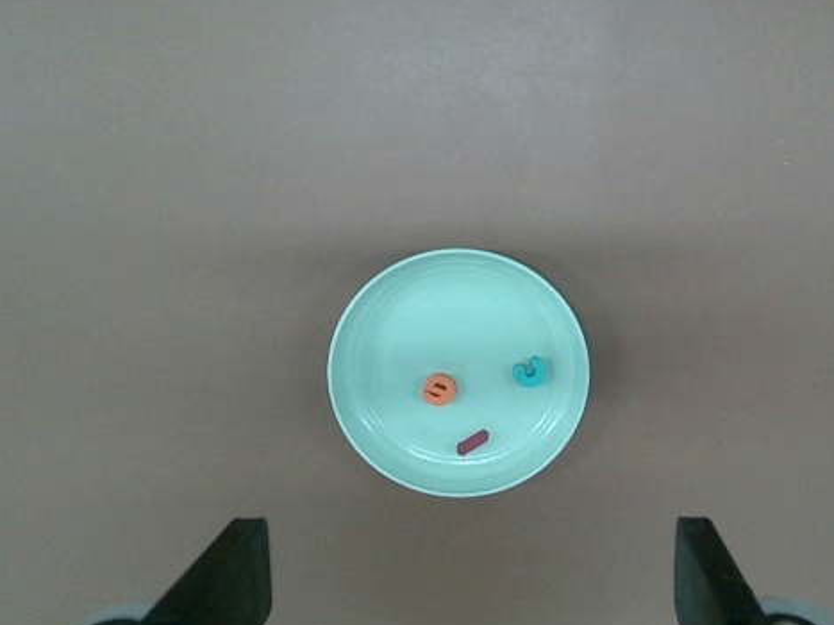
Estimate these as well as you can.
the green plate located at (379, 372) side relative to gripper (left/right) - Left.
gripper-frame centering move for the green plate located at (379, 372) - Left: 99 mm, down: 49 mm.
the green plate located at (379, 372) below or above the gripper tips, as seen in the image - Above.
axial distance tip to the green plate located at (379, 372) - 374 mm.
